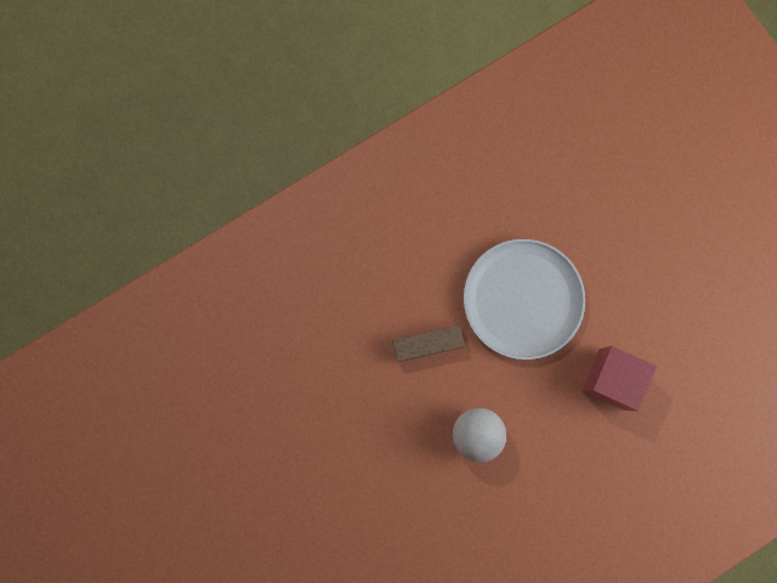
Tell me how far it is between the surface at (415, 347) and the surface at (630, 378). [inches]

9

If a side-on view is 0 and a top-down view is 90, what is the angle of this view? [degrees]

82

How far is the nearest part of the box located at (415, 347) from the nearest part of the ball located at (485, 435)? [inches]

3

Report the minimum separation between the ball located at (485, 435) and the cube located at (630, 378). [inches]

4

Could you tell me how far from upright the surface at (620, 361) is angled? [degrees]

90

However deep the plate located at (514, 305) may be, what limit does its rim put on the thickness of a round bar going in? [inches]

5

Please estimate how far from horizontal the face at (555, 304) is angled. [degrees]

0

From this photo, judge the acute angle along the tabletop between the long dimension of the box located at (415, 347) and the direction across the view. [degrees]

13

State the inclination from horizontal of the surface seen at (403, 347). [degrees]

0

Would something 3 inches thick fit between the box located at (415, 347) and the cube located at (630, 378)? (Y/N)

Y.

